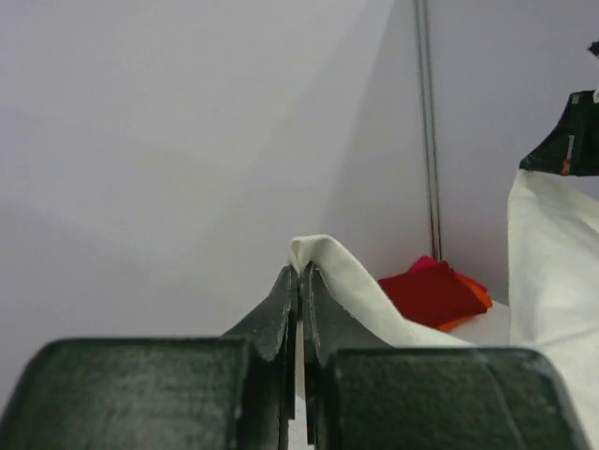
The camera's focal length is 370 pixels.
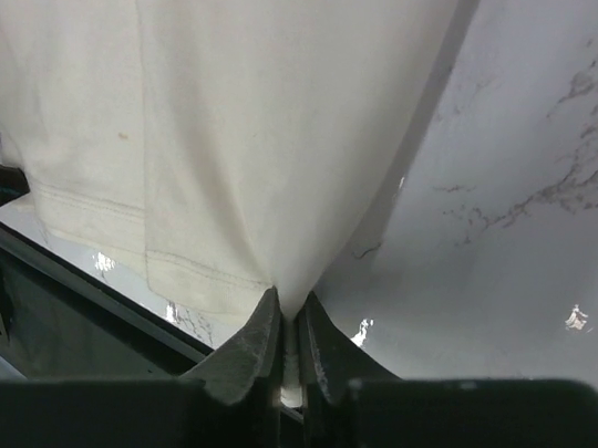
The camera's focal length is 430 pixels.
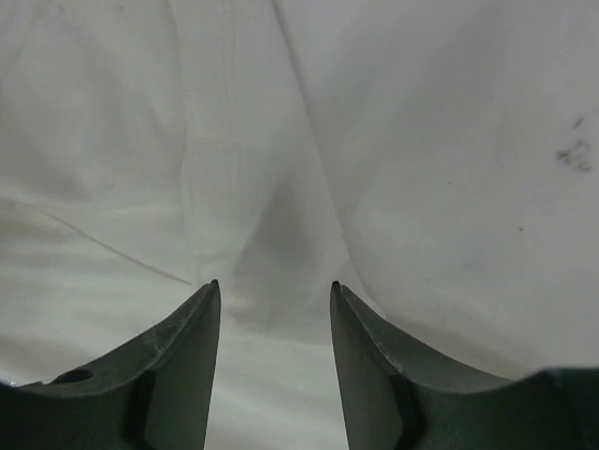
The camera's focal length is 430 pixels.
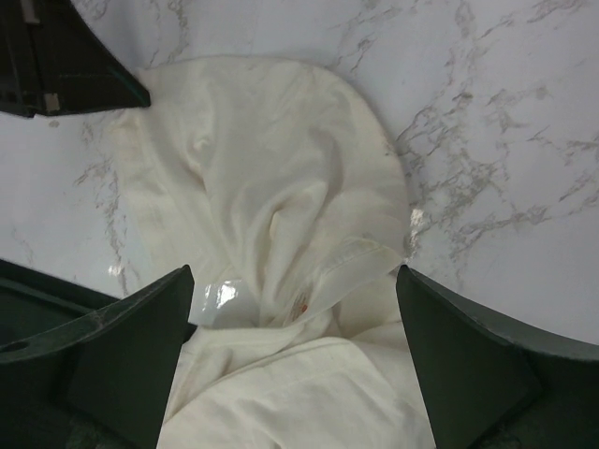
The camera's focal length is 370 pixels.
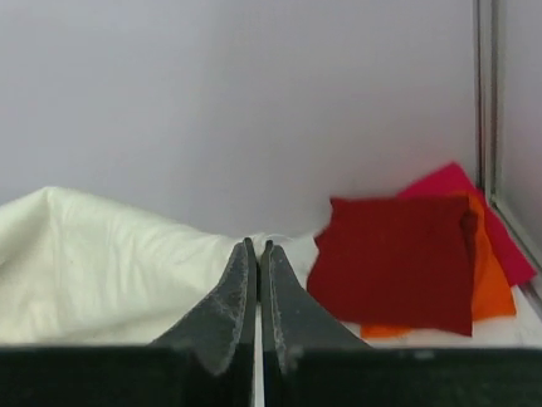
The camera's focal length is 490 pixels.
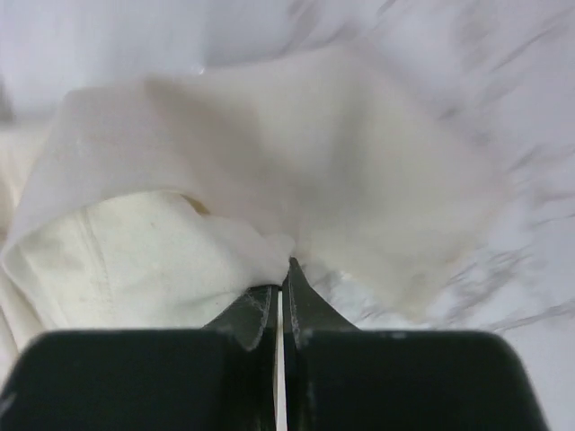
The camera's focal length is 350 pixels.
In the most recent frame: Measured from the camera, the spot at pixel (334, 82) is 14.2 centimeters away.
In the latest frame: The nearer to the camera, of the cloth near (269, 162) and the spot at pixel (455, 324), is the cloth near (269, 162).
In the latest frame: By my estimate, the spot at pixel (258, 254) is 14.0 centimeters from the camera.
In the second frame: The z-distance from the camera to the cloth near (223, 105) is 13.6 centimeters.
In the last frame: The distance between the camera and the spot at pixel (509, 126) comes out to 14.4 centimeters.
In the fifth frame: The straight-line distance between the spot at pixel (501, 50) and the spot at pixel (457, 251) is 27.3 centimeters.
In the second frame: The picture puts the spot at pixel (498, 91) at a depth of 9.7 centimeters.
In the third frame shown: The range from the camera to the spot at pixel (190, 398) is 9.7 centimeters.
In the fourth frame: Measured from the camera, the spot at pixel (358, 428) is 26.1 centimeters away.
